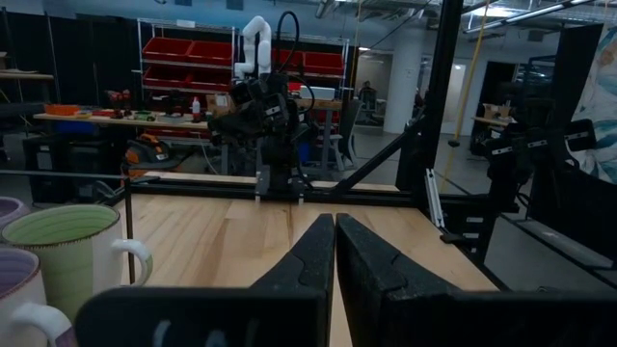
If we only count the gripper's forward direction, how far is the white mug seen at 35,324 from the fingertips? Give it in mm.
Around 58 mm.
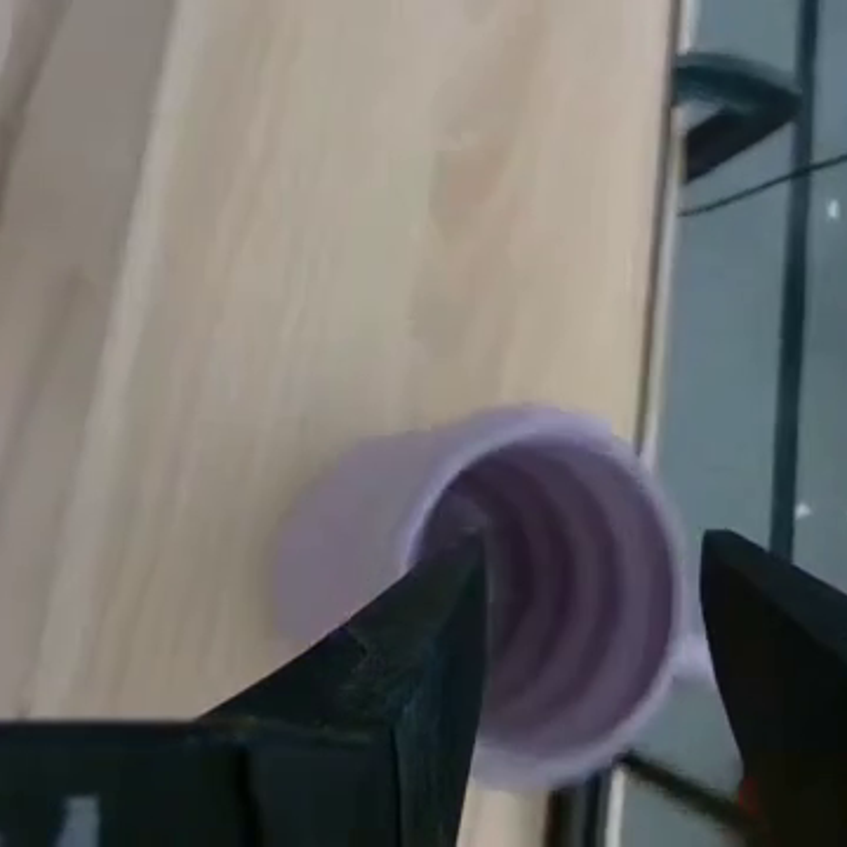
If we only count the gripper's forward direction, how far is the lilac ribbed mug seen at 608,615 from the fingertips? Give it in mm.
Around 78 mm.
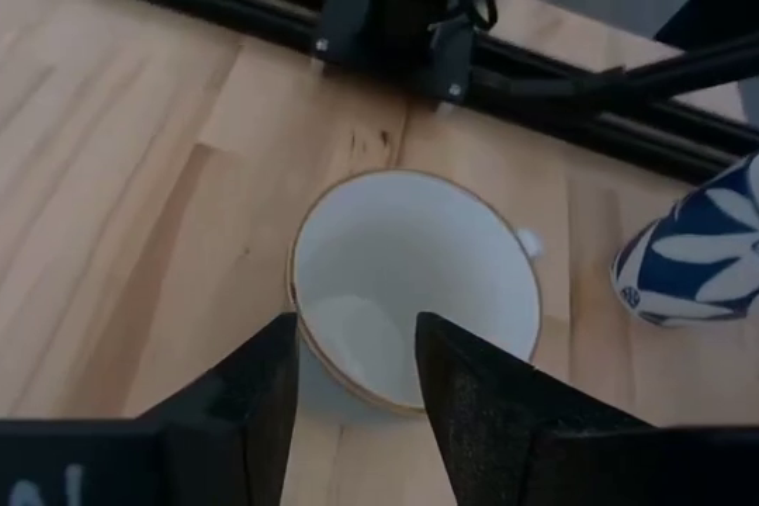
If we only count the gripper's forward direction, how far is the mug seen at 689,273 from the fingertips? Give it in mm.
Around 149 mm.
